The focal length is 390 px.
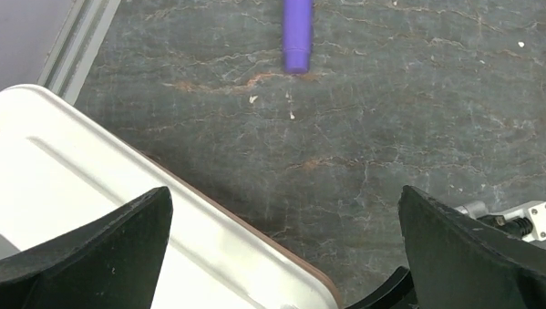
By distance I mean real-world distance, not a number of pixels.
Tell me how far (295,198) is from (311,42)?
172 mm

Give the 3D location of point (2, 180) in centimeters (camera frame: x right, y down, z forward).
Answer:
(-18.8, 1.8, 28.1)

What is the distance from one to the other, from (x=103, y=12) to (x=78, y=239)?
0.431 meters

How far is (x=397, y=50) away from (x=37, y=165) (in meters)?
0.375

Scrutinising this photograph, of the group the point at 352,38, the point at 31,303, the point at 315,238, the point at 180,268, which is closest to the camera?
the point at 31,303

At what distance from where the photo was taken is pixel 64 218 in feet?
0.877

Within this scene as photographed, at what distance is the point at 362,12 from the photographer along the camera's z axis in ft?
1.498

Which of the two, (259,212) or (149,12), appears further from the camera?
(149,12)

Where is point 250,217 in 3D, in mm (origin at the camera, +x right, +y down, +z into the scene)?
(-24, 66, 420)

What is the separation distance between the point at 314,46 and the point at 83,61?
262 millimetres

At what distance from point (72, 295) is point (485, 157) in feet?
1.464

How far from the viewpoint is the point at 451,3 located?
0.459 metres

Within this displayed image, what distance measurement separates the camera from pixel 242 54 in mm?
448

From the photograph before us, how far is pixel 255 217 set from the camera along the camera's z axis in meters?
0.420

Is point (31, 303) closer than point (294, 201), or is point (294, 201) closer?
point (31, 303)

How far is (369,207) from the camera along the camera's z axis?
0.421 metres

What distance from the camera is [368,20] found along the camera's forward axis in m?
0.455

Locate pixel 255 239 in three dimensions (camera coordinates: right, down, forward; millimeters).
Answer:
(-10, 52, 245)

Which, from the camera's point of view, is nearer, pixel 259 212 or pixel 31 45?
pixel 259 212

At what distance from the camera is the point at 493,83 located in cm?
44.3

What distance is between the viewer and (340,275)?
16.16 inches

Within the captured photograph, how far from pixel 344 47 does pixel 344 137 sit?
10.5 centimetres

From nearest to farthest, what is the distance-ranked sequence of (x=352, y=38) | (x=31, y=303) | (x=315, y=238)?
(x=31, y=303) < (x=315, y=238) < (x=352, y=38)
